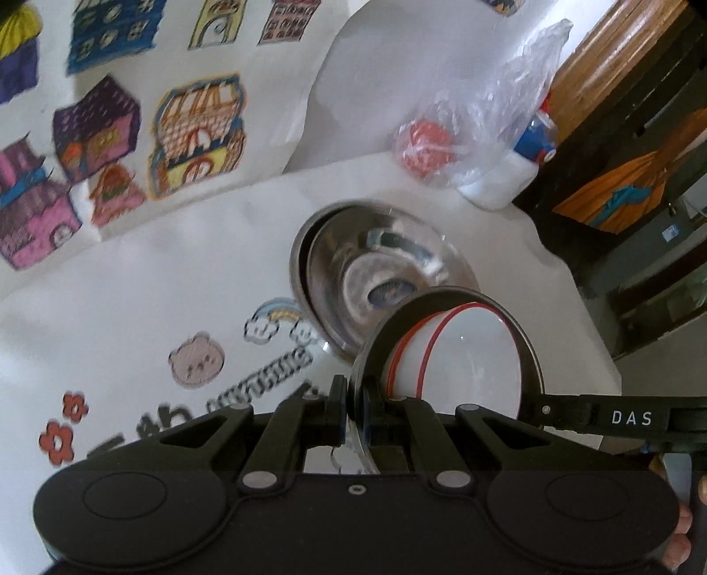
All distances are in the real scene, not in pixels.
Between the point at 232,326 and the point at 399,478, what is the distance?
19.8 cm

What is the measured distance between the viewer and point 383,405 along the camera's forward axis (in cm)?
10.9

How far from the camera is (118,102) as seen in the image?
0.132 meters

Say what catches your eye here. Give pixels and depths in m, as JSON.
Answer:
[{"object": "blue label", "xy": [535, 138], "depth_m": 0.320}]

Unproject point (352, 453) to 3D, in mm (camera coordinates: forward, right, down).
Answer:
(223, -2, 107)

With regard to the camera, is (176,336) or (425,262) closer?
(176,336)

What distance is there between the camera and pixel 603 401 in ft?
0.435

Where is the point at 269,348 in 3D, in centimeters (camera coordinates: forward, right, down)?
(23.5, -6.3, 3.1)

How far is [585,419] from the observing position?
13.8 centimetres

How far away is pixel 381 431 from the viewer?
0.321 ft

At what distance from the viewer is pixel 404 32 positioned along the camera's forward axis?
0.226 metres

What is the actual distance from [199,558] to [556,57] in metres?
0.414

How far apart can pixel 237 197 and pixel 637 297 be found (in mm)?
2508

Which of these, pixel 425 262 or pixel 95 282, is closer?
pixel 95 282

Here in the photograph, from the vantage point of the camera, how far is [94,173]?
0.518ft

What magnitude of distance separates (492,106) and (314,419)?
0.337m

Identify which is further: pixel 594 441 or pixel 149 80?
pixel 594 441

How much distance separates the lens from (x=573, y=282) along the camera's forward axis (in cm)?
44.1
